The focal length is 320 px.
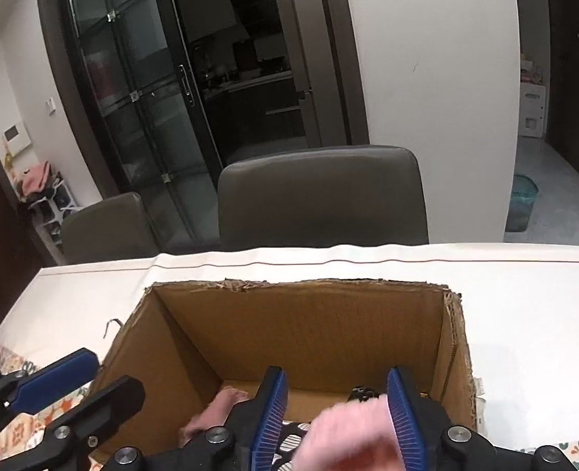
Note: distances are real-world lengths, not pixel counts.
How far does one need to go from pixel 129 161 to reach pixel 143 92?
0.447 metres

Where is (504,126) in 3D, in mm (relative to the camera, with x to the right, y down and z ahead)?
(769, -448, 945)

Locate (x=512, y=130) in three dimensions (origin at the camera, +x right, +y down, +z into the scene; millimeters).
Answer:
(804, -438, 941)

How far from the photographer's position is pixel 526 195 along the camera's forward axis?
4.135 feet

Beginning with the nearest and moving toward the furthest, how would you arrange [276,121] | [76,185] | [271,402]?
[271,402], [76,185], [276,121]

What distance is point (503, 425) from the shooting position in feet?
0.643

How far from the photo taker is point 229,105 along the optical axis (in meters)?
3.184

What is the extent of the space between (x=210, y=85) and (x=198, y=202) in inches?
85.21

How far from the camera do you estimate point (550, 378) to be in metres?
0.211

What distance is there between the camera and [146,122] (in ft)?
4.837

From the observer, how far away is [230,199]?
57.7 cm

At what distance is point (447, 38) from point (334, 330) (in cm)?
109.4

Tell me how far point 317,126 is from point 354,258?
1.157 metres

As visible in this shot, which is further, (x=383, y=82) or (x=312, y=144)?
(x=312, y=144)

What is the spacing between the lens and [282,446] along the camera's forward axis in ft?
0.633

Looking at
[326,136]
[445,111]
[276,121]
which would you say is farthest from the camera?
[276,121]

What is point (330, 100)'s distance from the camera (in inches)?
49.45

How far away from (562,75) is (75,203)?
395.2 cm

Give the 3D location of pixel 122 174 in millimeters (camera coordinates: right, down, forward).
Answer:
(-1013, -398, 1715)

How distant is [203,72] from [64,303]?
3.430 meters

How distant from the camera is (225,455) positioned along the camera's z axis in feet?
0.216

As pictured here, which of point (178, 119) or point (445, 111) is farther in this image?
point (178, 119)

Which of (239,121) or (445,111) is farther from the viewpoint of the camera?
(239,121)
